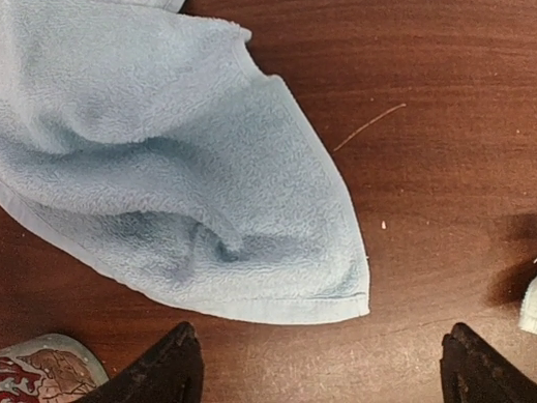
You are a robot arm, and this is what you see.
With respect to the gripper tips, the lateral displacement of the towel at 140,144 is 10.2 cm to the left.
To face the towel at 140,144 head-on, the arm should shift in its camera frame up.
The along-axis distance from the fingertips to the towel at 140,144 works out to 10.3 cm.
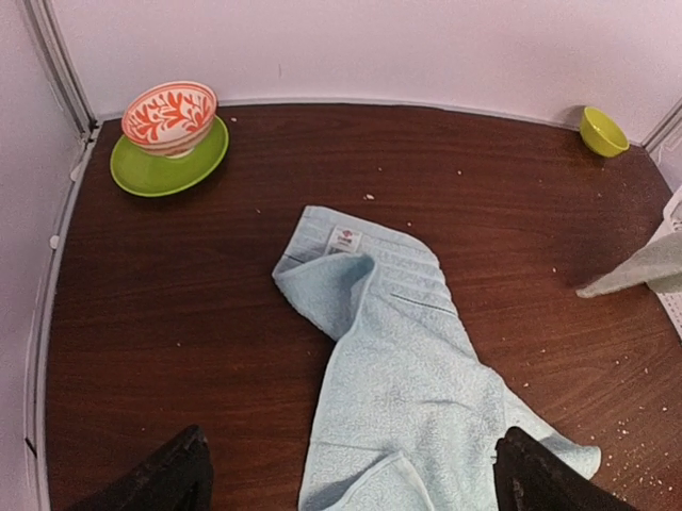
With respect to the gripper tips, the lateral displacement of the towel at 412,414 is 5.3 cm to the right.
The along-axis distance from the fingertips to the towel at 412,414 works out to 15.4 cm.
